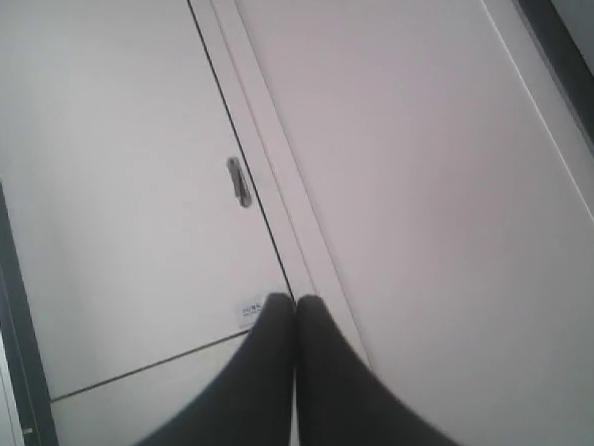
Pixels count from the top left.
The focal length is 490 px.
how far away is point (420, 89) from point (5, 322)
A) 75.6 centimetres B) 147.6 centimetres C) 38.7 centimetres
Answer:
A)
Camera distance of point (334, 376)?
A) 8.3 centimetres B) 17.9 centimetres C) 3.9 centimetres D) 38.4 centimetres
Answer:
A)
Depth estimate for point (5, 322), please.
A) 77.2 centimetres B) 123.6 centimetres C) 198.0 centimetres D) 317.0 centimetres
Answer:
A)
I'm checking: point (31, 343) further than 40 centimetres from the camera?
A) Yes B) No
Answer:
A)
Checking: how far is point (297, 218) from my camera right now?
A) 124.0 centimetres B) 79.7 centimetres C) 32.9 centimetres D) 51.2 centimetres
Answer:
B)
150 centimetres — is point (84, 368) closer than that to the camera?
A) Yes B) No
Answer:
A)
